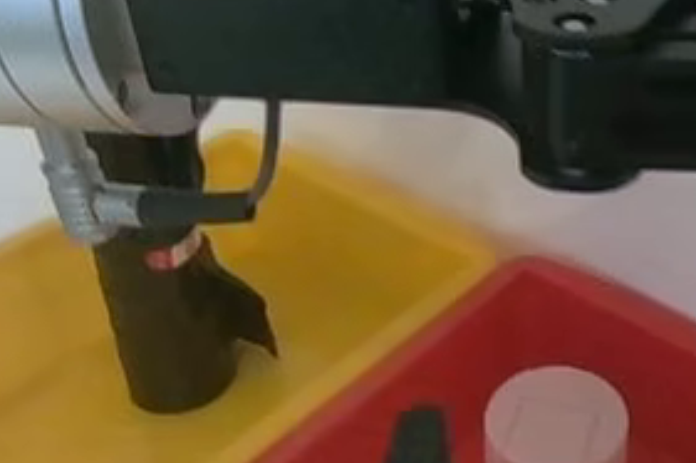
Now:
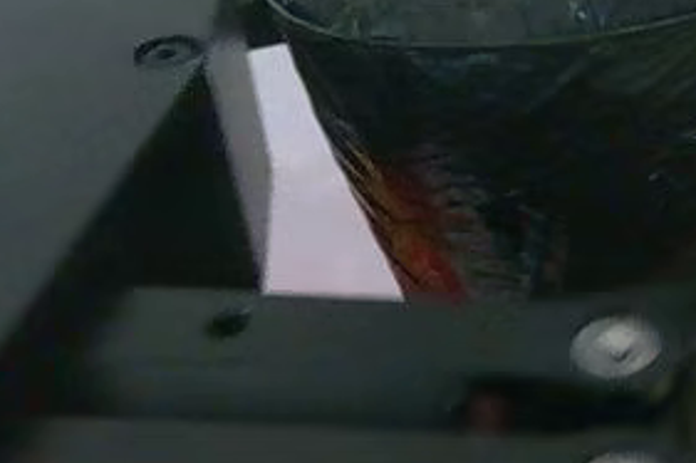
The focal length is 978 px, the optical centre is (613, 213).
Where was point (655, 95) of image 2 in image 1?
out of view
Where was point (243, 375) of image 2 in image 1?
out of view
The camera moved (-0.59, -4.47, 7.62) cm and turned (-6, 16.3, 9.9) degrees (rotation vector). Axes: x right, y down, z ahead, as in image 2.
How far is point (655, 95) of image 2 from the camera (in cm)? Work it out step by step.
In image 1: out of view, so can't triangulate
Depth ≈ 8.3 cm
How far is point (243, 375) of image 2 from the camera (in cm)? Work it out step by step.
In image 1: out of view, so can't triangulate
Depth ≈ 6.5 cm
